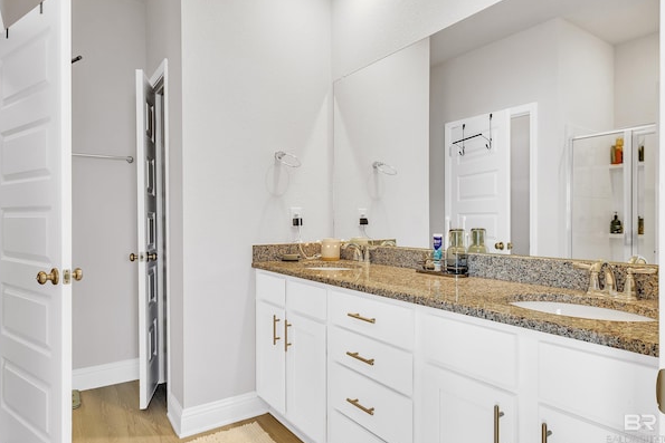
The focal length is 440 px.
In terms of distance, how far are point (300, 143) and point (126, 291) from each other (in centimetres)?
162

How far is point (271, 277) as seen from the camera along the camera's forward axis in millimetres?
2360

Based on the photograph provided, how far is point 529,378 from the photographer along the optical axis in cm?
113

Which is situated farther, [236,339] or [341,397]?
[236,339]

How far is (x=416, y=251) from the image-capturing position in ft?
7.59

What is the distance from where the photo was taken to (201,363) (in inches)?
93.7

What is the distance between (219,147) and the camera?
243 centimetres

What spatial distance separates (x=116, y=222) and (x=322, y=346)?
189 cm

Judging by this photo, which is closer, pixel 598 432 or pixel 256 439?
pixel 598 432

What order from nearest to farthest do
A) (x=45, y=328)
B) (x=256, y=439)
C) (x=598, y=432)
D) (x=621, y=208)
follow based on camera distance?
(x=598, y=432)
(x=621, y=208)
(x=45, y=328)
(x=256, y=439)

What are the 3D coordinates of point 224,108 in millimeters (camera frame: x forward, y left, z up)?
(2453, 603, 629)

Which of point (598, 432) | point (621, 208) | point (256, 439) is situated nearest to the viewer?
point (598, 432)

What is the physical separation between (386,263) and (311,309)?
25.9 inches

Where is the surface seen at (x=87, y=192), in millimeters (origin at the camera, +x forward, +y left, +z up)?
(2928, 1620, 192)

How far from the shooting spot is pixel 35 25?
182 centimetres

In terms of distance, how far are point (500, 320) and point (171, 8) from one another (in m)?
2.41

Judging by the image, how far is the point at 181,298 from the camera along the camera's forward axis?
7.73 feet

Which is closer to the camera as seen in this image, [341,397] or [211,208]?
[341,397]

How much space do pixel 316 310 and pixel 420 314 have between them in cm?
64

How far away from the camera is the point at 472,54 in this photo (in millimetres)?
2006

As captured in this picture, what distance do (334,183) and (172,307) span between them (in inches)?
48.7

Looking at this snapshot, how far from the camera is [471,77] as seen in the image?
6.60 feet

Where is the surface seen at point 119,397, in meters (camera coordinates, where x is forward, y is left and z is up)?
(2.80, 1.36, -1.12)
